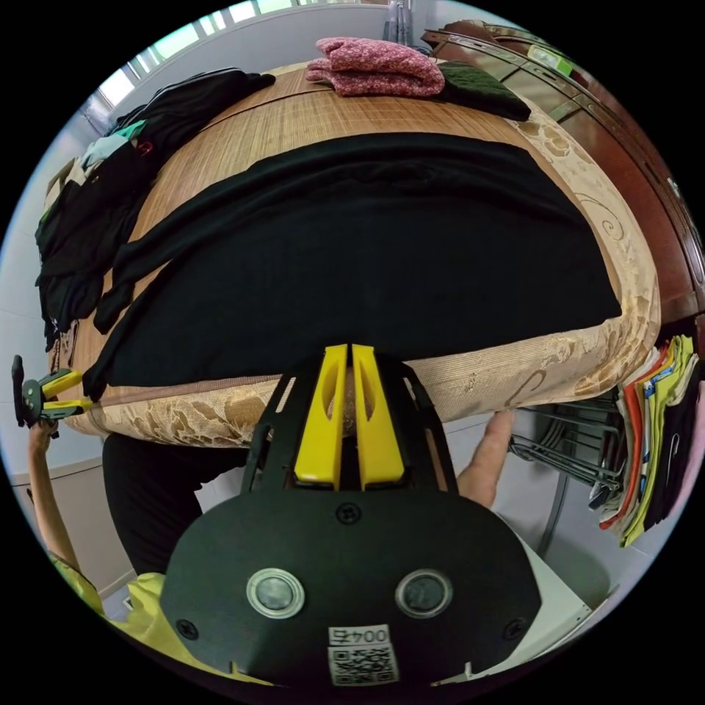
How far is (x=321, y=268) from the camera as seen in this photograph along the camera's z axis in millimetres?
220

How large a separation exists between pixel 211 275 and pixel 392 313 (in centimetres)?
24.9

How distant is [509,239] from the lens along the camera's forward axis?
0.215m

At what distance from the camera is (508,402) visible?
0.249m

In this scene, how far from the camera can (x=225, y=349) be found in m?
0.219

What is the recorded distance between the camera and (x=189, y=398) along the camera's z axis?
22.1cm

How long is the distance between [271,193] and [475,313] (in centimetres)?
32.9

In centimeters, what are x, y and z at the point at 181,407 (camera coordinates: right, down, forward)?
(-24.3, 7.1, 22.2)

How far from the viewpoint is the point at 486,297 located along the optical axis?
209 millimetres

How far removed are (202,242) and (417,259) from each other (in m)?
0.318

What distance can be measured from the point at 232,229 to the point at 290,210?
9.3 centimetres

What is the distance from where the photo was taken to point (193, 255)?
23.6 cm

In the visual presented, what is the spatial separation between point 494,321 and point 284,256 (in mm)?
265

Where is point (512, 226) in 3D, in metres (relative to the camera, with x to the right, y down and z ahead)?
(0.245, -0.200, 0.217)

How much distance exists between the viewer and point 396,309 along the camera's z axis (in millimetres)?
212

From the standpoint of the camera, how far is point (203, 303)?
0.226 meters

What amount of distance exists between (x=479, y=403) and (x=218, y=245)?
423 millimetres

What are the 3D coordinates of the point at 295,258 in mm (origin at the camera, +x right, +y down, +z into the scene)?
(-70, -118, 223)
